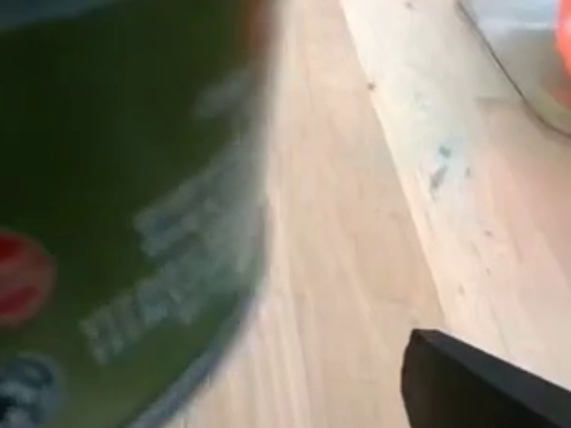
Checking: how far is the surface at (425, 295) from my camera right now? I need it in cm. about 23.0 centimetres
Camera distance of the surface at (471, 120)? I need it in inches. about 12.5 inches
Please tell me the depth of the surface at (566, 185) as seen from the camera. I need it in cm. about 28.8 centimetres
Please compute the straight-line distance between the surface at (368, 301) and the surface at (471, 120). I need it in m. about 0.132 metres
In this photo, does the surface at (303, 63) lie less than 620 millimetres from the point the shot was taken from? yep
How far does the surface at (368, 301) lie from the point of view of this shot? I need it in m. about 0.225 metres
